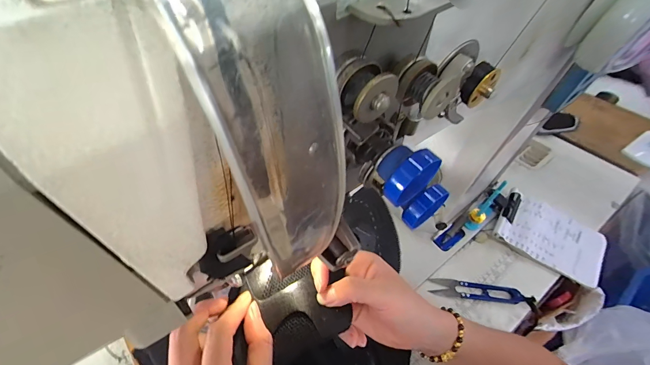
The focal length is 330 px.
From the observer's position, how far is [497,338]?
349mm

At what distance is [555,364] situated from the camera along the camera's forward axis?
35.9cm

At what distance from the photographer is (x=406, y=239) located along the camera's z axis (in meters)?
0.494

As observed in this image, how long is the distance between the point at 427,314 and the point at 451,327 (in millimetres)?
45

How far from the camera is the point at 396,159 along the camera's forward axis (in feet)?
0.359

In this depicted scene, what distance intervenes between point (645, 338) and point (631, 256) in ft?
1.181

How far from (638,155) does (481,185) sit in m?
0.451

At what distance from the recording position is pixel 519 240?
0.500 metres

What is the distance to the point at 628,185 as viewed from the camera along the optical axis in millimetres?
635

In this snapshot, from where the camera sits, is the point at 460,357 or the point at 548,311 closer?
the point at 460,357

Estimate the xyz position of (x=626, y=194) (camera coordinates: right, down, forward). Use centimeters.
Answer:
(60.4, 2.5, 65.5)

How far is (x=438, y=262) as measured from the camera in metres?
0.495

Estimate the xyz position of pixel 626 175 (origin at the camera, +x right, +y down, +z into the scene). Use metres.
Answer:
(0.574, -0.013, 0.621)

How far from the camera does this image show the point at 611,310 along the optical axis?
1.966 feet

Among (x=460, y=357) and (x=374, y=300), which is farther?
(x=460, y=357)

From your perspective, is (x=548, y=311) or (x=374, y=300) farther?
(x=548, y=311)

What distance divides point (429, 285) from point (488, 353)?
128mm

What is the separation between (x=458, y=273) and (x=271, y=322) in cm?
33.3

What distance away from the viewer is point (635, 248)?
799 mm

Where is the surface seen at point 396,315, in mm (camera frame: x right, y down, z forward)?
(56, 106, 258)

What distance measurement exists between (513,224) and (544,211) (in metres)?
0.062

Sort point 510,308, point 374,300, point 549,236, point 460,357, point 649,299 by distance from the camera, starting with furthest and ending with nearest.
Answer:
point 649,299
point 549,236
point 510,308
point 460,357
point 374,300

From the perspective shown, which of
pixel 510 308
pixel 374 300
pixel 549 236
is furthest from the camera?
pixel 549 236
